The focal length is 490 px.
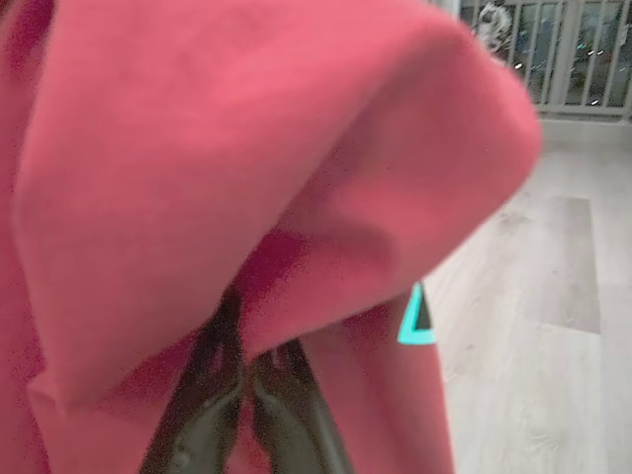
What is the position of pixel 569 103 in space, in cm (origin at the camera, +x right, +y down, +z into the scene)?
(170.9, -91.1, 362.7)

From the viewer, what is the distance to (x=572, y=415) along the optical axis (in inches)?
38.64

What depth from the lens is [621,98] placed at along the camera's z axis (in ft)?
11.399

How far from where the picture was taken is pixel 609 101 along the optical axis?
351.1cm

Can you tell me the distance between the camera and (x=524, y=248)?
173.7 cm

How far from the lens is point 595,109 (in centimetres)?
356.0

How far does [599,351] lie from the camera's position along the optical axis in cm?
118.1

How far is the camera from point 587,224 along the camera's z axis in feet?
6.423

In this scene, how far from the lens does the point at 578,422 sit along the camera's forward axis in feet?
3.171

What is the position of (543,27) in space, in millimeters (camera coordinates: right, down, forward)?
(1528, -1424, 3569)

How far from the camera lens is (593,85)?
353.4 centimetres

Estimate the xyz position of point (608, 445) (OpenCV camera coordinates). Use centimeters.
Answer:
(49.2, 35.5, 91.3)
